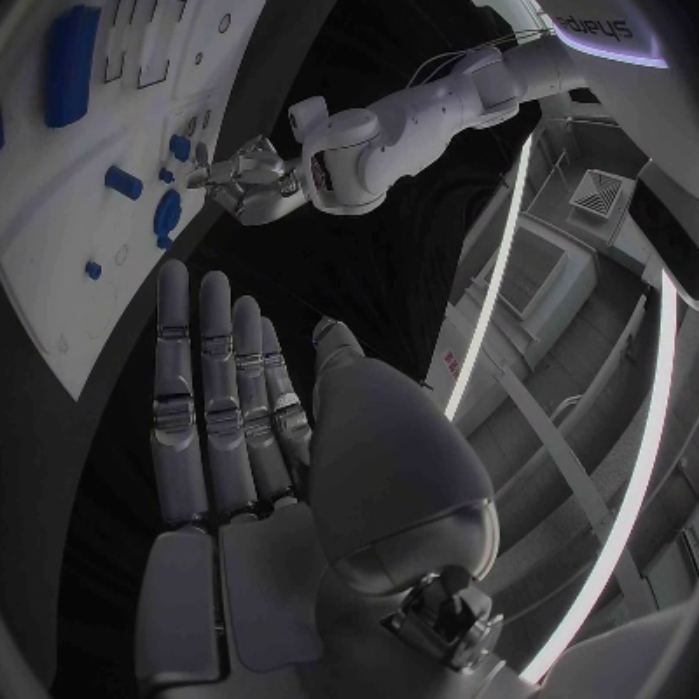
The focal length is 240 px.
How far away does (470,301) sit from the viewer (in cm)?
265.9

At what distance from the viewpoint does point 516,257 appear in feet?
7.30

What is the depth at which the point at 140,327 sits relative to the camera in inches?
12.51

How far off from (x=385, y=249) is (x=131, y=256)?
1012mm

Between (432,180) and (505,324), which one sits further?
(505,324)

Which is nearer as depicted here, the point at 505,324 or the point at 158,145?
the point at 158,145

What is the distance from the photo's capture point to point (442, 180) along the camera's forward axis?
1.06 m

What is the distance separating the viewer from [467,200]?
1151 millimetres

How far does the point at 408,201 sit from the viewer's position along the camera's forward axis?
3.400 feet

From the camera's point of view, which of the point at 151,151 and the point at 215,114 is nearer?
the point at 151,151

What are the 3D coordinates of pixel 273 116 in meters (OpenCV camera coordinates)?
(-0.220, -0.566, 0.559)

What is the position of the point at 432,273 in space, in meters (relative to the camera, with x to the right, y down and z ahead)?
(0.452, -0.331, 1.221)

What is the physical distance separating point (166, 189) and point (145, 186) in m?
0.06

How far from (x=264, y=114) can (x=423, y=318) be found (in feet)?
3.59

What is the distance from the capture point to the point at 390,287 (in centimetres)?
115.8

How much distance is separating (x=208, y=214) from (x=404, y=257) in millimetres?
904

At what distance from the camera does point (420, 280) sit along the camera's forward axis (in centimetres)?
120.6
